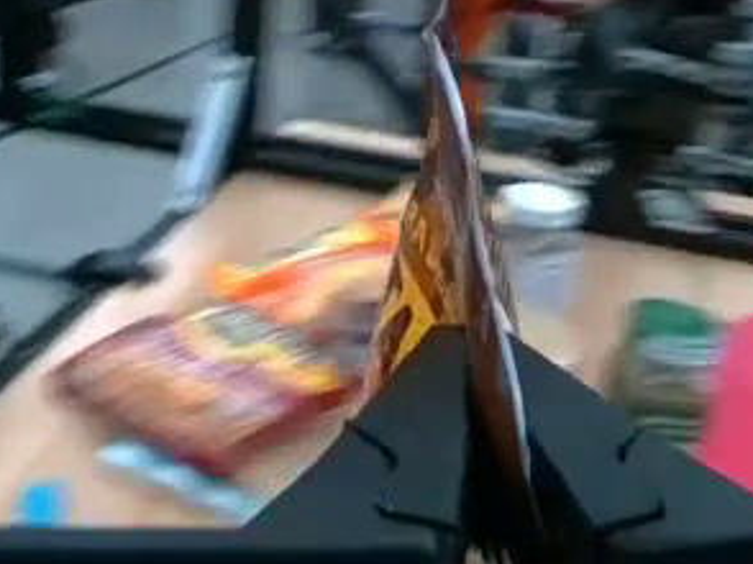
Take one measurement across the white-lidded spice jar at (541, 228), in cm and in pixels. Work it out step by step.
Physical size ≈ 8.4 cm
Opposite edges: (541, 183), (541, 311)
Apparent size = 311 − 183 = 128 px
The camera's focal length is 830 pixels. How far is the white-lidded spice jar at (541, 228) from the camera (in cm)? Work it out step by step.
Depth = focal length × physical size / apparent size = 830 × 8.4 / 128 = 54.5 cm
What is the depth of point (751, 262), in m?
0.745
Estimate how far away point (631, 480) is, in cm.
6.4
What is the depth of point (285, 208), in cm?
73.1
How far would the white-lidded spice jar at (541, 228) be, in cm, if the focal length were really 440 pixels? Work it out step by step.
Depth = focal length × physical size / apparent size = 440 × 8.4 / 128 = 28.9 cm
